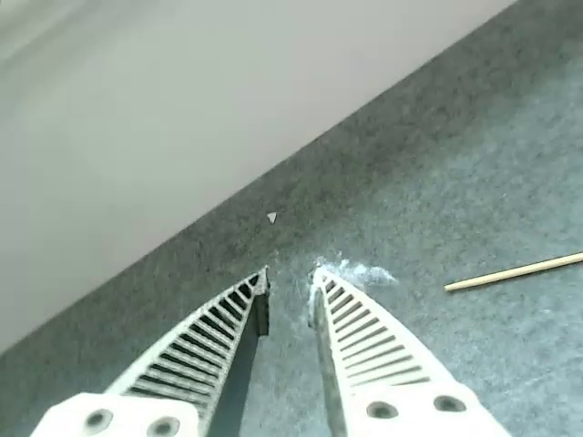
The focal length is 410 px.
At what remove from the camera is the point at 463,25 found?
43.8 cm

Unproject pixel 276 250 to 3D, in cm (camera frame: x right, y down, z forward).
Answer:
(-1.5, 3.2, 40.8)

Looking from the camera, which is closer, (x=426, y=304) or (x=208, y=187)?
(x=426, y=304)

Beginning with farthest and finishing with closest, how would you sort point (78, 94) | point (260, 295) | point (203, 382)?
point (78, 94) → point (260, 295) → point (203, 382)

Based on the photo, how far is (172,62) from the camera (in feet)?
1.095

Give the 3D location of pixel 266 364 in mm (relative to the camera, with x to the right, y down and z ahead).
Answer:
(-22, 127, 357)

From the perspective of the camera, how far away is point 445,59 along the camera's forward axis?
44.5 cm

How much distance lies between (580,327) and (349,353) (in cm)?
28.1

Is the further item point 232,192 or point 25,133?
point 232,192

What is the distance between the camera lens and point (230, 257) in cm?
42.4

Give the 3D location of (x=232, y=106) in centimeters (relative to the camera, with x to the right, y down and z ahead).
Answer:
(-5.5, -10.6, 38.6)

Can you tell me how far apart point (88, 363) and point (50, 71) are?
0.936 ft

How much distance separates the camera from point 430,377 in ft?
0.276

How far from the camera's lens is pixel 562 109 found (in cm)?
37.3

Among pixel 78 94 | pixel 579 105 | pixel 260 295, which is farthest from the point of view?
pixel 579 105

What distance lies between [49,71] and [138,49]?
6.5 cm

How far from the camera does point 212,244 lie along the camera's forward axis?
44.0 centimetres

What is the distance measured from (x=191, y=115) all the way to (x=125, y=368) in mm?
253

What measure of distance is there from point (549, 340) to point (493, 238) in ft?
0.284

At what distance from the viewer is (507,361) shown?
0.978 feet

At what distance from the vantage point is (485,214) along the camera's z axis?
0.354 m

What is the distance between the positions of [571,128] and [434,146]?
4.48 inches

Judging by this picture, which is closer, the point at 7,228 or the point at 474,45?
the point at 7,228
